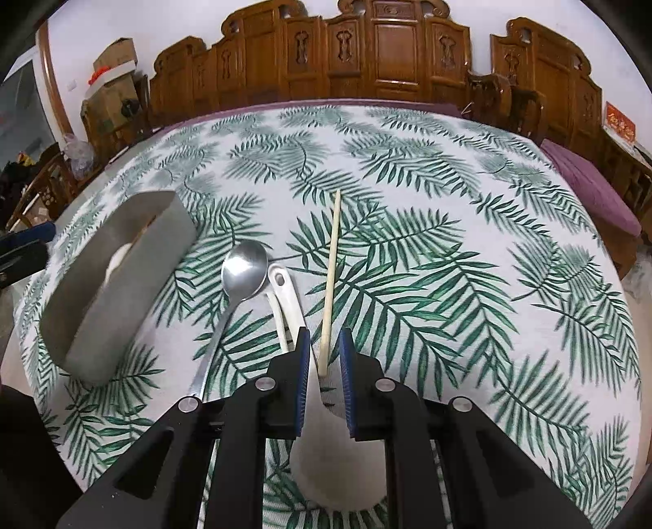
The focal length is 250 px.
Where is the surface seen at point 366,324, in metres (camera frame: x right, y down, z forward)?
(0.029, 0.034, 0.167)

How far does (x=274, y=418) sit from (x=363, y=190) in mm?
247

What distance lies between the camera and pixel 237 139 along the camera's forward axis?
43.7 centimetres

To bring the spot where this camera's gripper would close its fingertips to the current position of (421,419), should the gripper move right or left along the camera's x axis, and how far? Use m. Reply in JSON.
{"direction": "right", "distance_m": 0.028}

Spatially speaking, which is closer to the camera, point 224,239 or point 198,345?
point 198,345

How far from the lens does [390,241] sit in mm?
213

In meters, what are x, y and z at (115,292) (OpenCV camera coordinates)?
(-0.172, 0.015, 0.153)

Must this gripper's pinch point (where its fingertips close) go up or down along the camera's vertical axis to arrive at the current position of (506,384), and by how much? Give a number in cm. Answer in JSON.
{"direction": "down", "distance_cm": 3.7}

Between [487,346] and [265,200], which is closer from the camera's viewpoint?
[487,346]

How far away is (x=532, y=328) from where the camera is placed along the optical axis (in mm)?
143

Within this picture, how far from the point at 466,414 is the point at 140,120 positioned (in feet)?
7.30

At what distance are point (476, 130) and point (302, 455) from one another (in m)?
0.59

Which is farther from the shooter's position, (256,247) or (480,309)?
(256,247)

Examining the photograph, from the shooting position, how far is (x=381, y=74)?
86.3 centimetres

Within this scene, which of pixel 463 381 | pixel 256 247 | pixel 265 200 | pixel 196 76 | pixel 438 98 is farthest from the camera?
pixel 196 76

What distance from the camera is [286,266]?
8.14 inches

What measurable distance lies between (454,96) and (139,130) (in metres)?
2.07

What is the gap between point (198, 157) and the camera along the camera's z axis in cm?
41.2

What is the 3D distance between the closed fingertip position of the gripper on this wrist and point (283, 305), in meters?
0.06

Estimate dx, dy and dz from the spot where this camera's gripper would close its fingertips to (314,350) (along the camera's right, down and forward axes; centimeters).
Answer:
(-0.8, 1.4, 3.0)

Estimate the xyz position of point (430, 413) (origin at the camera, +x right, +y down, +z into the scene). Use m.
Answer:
(0.035, 0.046, 0.069)

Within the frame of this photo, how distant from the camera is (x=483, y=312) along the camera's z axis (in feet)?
0.53

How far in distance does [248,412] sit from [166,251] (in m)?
0.20

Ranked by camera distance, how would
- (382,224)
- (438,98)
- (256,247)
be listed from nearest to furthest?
(256,247) < (382,224) < (438,98)

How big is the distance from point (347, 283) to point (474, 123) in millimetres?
541

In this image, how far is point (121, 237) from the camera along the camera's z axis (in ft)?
0.80

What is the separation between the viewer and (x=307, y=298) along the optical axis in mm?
186
